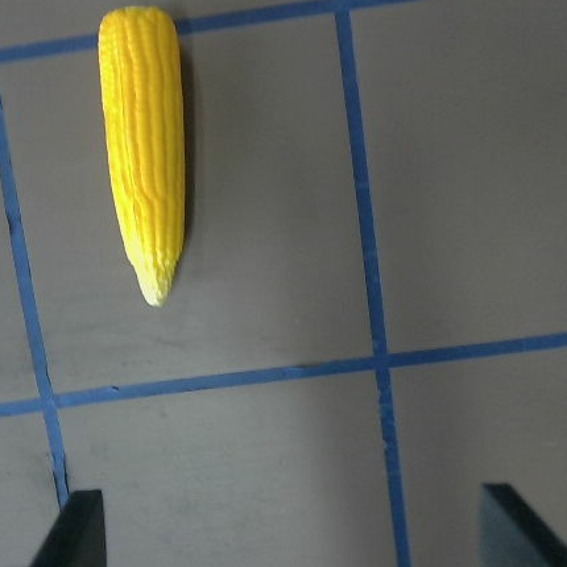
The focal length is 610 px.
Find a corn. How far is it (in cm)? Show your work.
Location: (139, 48)
Edges: (135, 6), (157, 305)
Size in pixels = √((157 − 135)² + (305 − 6)²) = 300 px
Actual size ≈ 19.2 cm
Distance = focal length × actual size / size in pixels = 610 × 19.2 / 300 = 39.0 cm
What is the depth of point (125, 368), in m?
0.449
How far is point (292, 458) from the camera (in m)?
0.452
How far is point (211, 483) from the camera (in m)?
0.457
